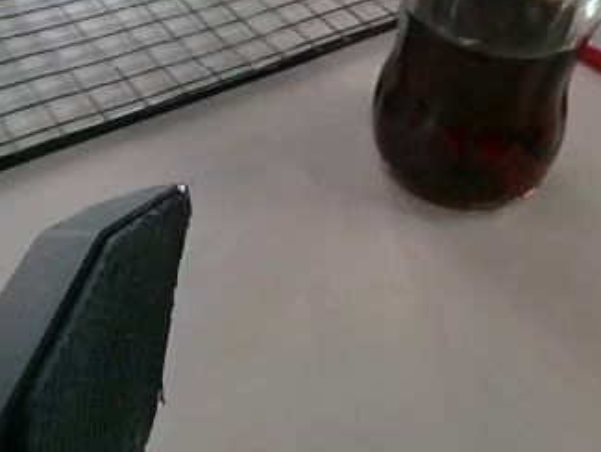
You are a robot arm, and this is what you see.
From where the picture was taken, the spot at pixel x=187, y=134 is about 21.3 cm away.
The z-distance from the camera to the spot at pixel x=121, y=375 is 7.8 cm.
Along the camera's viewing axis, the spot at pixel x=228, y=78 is 23.1 cm out.
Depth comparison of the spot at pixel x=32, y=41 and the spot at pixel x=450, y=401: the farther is the spot at pixel x=32, y=41.
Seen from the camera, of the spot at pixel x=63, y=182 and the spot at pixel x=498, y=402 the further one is the spot at pixel x=63, y=182.
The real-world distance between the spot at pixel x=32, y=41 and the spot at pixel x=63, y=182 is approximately 6.5 cm.
